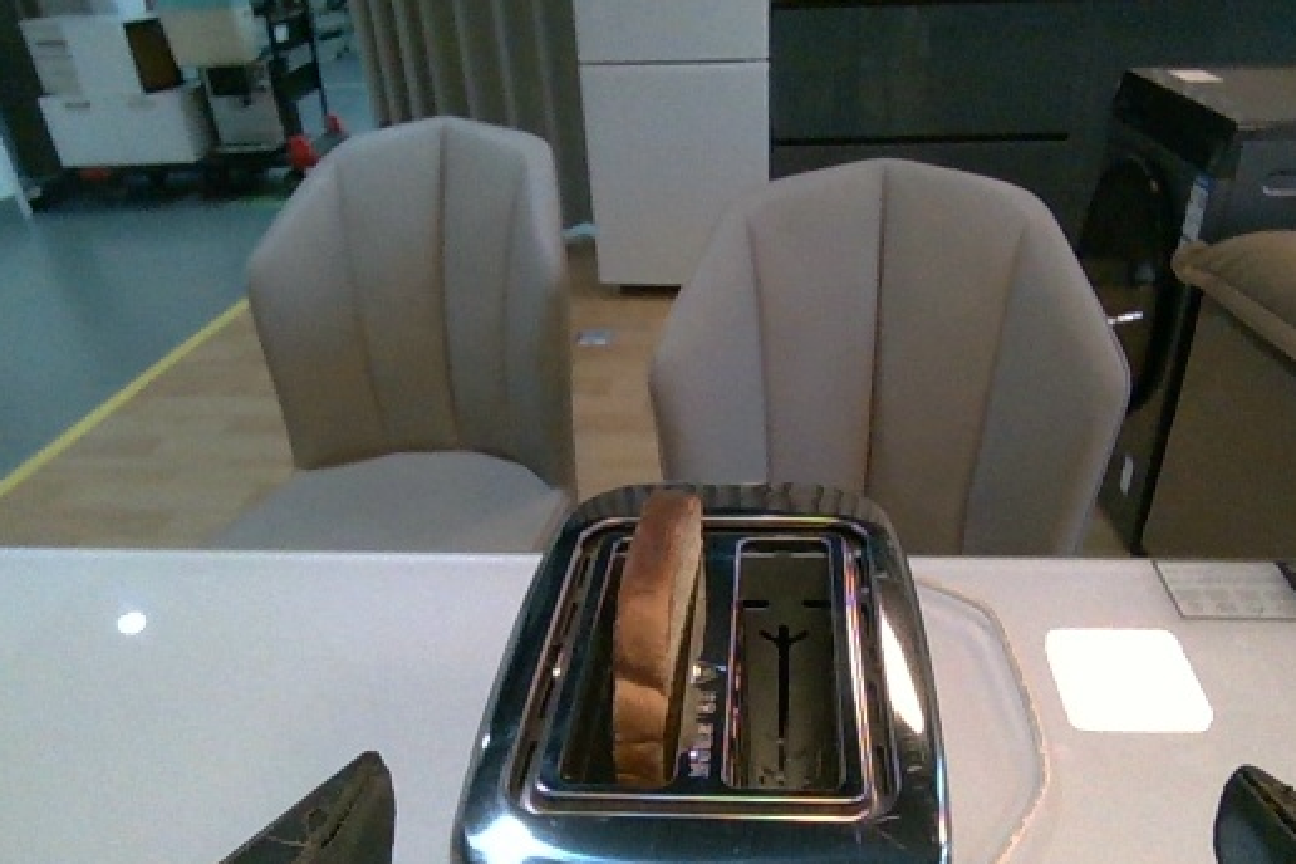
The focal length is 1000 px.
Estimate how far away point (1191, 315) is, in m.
1.78
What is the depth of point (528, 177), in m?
1.32
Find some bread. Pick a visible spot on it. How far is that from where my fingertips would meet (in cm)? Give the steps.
Where the fingertips would meet: pixel (799, 796), depth ≈ 10.0 cm
Bread: pixel (661, 591), depth ≈ 34.4 cm
Ahead = object depth − fingertip depth = 34.4 − 10.0 = 24.4 cm
Right of the fingertips ≈ -2.8 cm
Down from the fingertips ≈ -1.6 cm
Straight-line distance = √(ahead² + right² + down²) = √(24.4² + (-2.8)² + (-1.6)²) = 24.6 cm
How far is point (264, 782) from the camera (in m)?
0.59
